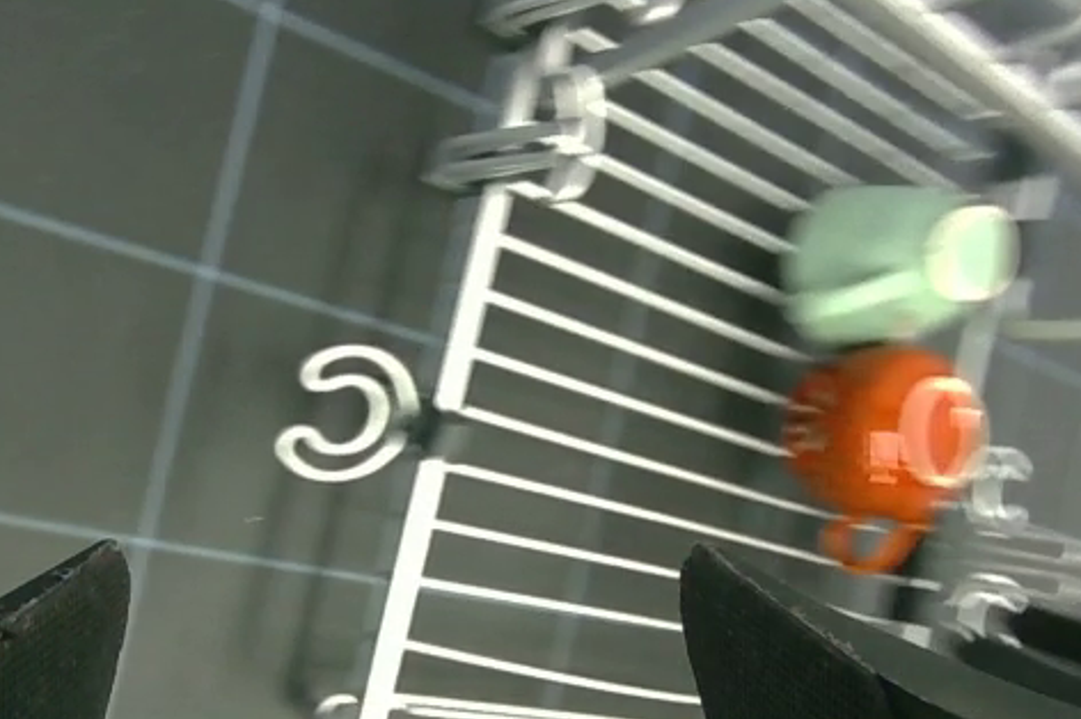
- width of the orange mug near (x=882, y=422): 3.2 inches
